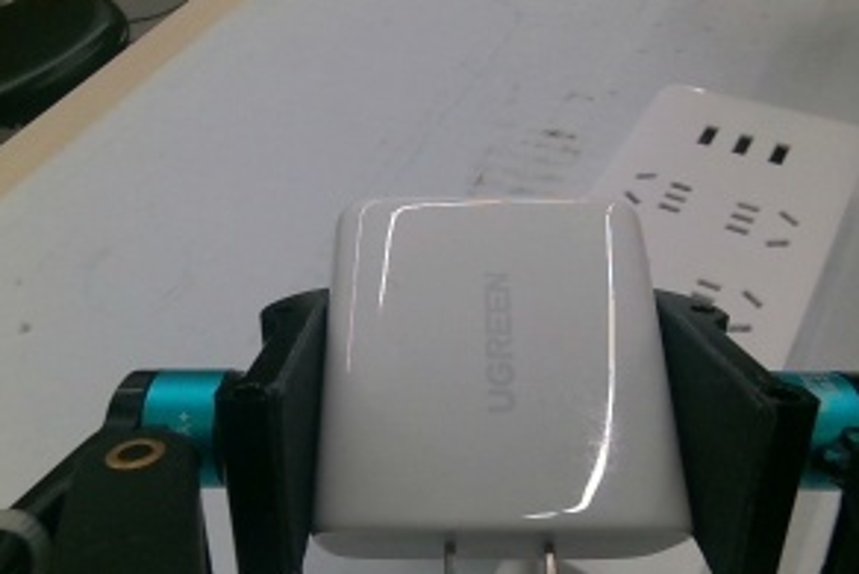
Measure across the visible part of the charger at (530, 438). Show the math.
Real span ≈ 5.0 cm
Edges: (319, 438), (675, 438)
Span in pixels = 675 - 319 = 356 px
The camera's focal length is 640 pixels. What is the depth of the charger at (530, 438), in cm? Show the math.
Depth = focal length * real span / span in pixels = 640 * 5.0 / 356 = 9.0 cm
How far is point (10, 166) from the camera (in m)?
0.382
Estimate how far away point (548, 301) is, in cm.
9.6
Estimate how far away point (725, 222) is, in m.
0.233
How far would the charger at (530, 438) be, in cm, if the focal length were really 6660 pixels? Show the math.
Depth = focal length * real span / span in pixels = 6660 * 5.0 / 356 = 93.5 cm
